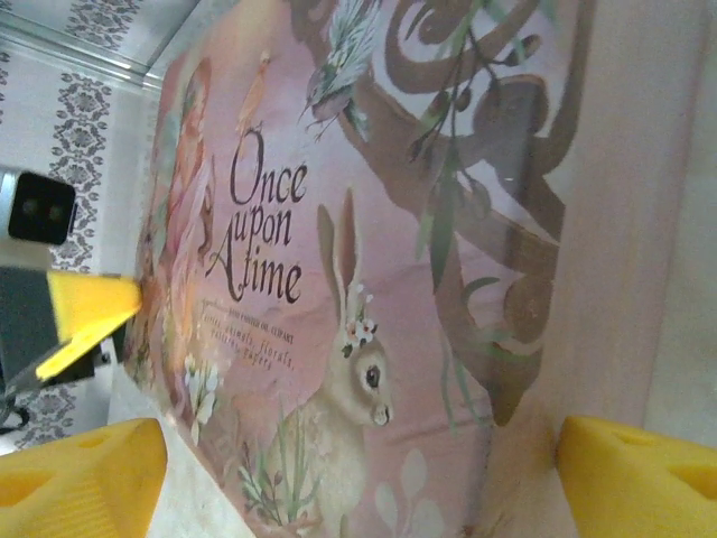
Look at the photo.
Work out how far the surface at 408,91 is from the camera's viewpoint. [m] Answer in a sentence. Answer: Relative to the camera, the surface at 408,91 sits at a depth of 0.092 meters.
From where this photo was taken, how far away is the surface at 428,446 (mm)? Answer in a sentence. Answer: The estimated depth of the surface at 428,446 from the camera is 80 millimeters.
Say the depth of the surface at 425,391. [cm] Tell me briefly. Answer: The depth of the surface at 425,391 is 8.1 centimeters.
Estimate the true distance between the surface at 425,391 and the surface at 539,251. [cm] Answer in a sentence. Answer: The actual distance between the surface at 425,391 and the surface at 539,251 is close to 3.2 centimeters.
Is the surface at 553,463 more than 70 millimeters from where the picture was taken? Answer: yes
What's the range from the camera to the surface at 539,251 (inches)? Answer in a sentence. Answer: The surface at 539,251 lies at roughly 3.0 inches from the camera.
